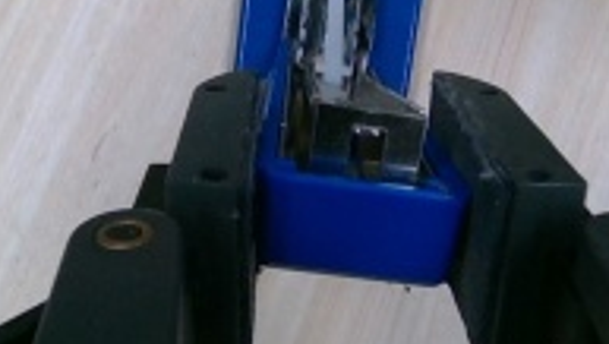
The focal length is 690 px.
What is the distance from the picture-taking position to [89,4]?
0.685 ft

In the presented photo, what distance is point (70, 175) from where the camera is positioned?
0.19m

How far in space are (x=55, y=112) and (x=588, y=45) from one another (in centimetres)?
16.4

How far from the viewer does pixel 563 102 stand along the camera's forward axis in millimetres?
207

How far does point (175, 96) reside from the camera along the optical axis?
0.663 ft

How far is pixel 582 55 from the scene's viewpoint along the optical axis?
0.21 metres

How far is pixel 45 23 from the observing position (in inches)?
8.13

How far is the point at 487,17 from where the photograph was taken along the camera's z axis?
0.21 m

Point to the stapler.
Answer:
[348,71]

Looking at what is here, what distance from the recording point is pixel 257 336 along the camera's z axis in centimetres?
18.5

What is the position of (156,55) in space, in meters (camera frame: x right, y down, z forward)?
(-0.045, -0.035, 0.205)

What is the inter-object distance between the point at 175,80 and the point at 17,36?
0.166 ft

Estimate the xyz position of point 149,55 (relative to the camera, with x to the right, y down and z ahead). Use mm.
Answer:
(-47, -35, 205)
